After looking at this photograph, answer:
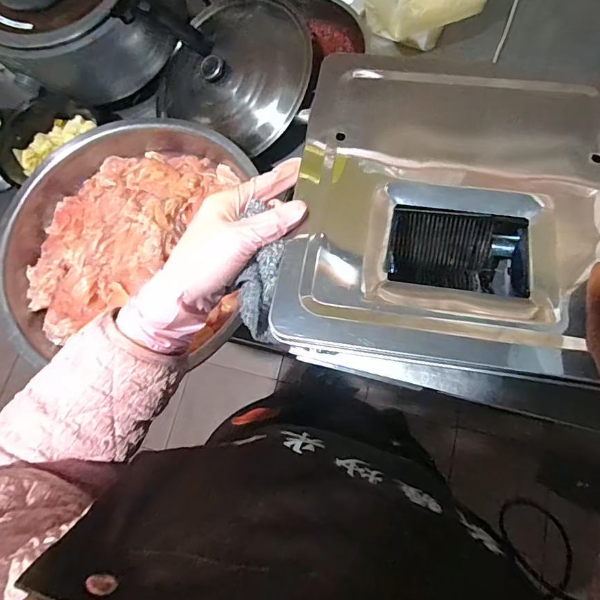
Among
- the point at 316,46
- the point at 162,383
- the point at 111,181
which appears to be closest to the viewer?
the point at 162,383

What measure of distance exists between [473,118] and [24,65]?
739mm

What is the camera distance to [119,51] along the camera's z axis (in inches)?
25.97

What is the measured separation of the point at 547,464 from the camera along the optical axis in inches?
44.18

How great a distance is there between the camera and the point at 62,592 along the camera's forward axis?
0.184m

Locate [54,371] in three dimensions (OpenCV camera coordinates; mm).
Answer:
(-188, 51, 358)

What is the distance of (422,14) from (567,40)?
0.354 meters

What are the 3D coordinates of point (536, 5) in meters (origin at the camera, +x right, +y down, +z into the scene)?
(0.453, -0.565, 0.691)

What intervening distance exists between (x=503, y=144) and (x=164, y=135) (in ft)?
1.941

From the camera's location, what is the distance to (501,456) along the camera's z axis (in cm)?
125.0

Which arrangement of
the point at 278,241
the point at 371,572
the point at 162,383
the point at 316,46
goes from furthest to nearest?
the point at 316,46, the point at 162,383, the point at 278,241, the point at 371,572

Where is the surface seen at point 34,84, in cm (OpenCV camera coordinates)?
(-41.7, -34.7, 66.7)

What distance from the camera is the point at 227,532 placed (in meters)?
0.222

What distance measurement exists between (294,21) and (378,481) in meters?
0.678

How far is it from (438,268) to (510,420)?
3.370 feet

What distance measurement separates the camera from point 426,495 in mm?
309

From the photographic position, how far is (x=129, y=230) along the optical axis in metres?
0.554

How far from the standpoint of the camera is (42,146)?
740 millimetres

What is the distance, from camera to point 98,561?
196mm

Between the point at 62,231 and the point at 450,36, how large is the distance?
29.64 inches

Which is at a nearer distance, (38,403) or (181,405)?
(38,403)

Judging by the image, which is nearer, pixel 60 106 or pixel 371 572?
pixel 371 572

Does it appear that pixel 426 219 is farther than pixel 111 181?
No
